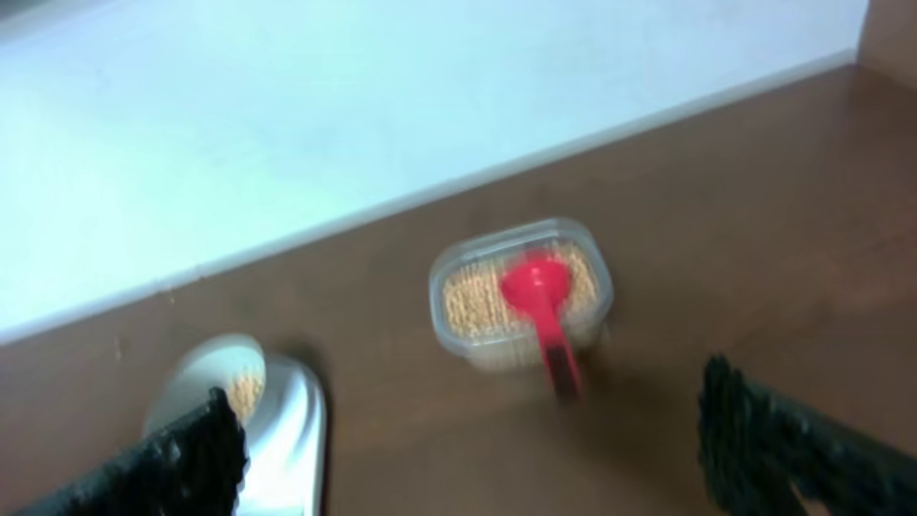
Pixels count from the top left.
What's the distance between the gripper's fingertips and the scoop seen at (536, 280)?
About 33.3 cm
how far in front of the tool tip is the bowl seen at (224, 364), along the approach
About 30.1 cm
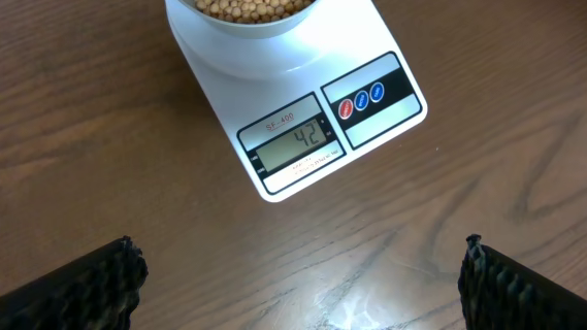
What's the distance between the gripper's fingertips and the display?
About 16.7 cm
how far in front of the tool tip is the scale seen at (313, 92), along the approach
About 17.9 cm
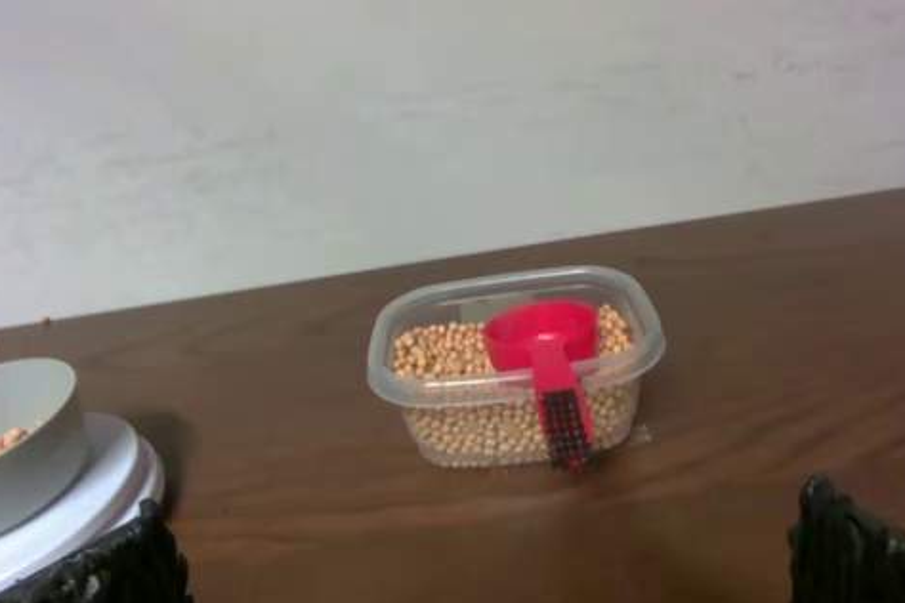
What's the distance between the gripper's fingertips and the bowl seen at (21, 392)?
About 37.8 cm
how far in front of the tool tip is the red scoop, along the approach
About 24.4 cm
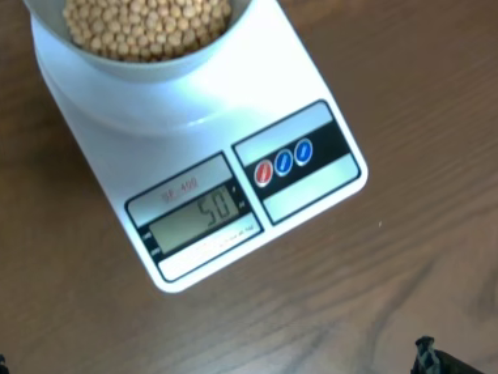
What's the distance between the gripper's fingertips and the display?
About 16.4 cm
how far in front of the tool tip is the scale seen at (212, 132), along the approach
About 18.3 cm
